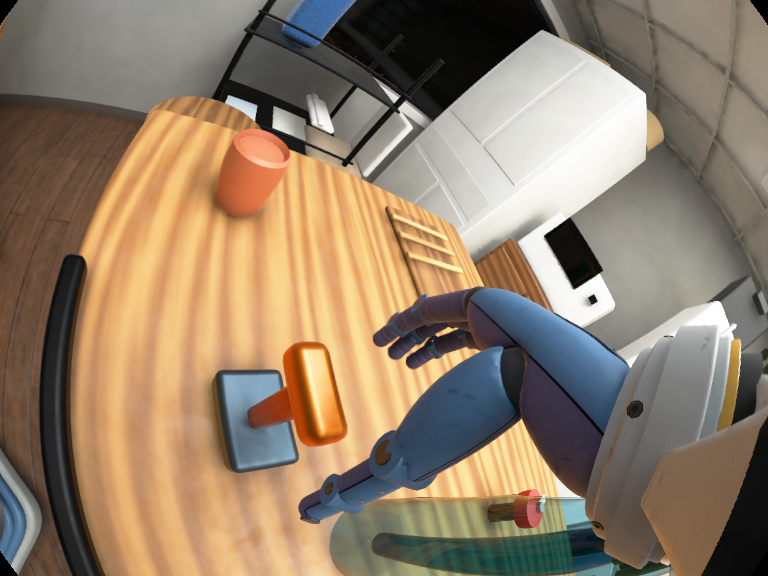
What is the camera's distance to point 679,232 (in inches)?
52.35

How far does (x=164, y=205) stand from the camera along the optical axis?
0.906 feet

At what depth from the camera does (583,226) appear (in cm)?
200.5

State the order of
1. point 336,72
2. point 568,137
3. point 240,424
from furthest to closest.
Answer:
point 568,137 → point 336,72 → point 240,424

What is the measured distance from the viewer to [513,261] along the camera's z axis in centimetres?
150.0

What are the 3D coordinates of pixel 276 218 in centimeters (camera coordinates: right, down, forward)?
(-16.7, -10.8, 40.6)

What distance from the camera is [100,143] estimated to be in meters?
0.891

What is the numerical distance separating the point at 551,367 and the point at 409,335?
0.156 m

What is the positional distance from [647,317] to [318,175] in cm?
248.5

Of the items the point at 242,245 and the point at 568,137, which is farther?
the point at 568,137

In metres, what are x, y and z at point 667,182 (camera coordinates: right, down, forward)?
(2.417, -0.899, 1.385)

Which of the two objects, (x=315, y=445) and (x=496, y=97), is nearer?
(x=315, y=445)

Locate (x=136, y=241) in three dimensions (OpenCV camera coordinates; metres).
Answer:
(-0.285, -0.054, 0.231)

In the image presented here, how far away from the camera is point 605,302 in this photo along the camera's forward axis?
1.128 metres

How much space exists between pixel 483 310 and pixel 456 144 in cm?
184.2

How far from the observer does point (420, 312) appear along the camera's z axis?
179mm

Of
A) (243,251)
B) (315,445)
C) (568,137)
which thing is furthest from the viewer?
(568,137)

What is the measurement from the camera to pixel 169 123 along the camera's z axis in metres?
0.330

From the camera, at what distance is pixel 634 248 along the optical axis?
1.650 m

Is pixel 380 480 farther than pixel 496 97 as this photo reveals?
No

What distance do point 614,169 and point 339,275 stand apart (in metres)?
1.933

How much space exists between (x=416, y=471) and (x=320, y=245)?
40.1cm
